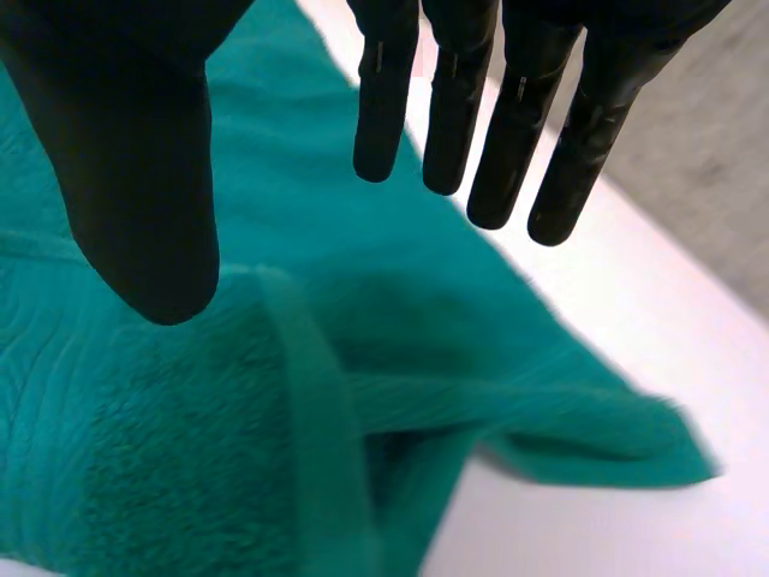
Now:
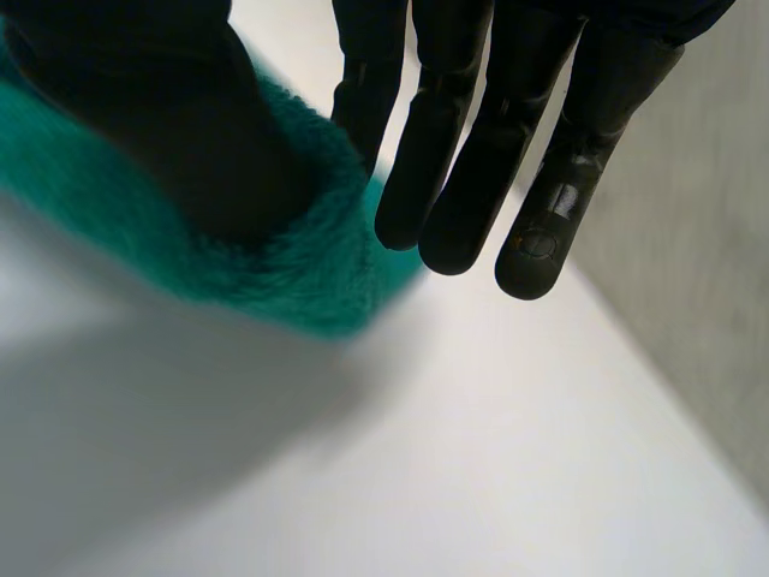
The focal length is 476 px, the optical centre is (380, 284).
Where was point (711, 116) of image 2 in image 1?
out of view
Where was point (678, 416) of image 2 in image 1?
out of view
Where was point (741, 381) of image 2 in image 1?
out of view
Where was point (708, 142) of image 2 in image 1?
out of view
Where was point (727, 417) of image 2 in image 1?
out of view
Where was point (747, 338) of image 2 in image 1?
out of view
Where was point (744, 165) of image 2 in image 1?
out of view
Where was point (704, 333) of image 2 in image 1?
out of view
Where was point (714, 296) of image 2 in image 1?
out of view
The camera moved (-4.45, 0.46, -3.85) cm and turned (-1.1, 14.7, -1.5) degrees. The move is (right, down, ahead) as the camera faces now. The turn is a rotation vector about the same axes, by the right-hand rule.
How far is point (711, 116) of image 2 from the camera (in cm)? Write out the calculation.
Match in image 1: out of view, so can't triangulate
Estimated depth ~ 50.3 cm
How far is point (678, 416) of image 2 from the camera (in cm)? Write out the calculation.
Match in image 1: out of view, so can't triangulate
Estimated depth ~ 51.6 cm
